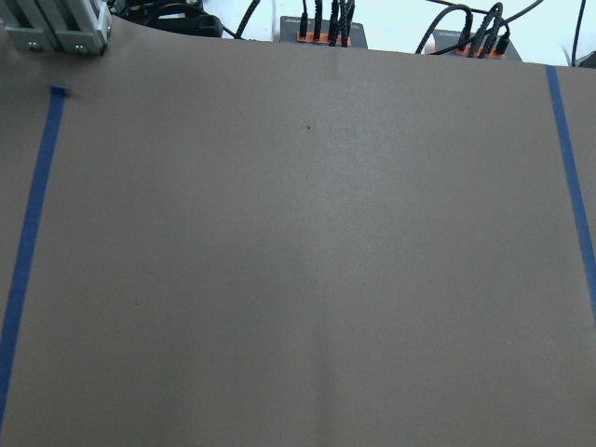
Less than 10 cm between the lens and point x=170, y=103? no
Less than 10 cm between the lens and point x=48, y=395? no
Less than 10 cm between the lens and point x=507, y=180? no
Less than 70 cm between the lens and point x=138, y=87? yes
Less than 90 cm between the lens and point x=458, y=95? yes
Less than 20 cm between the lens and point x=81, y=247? no
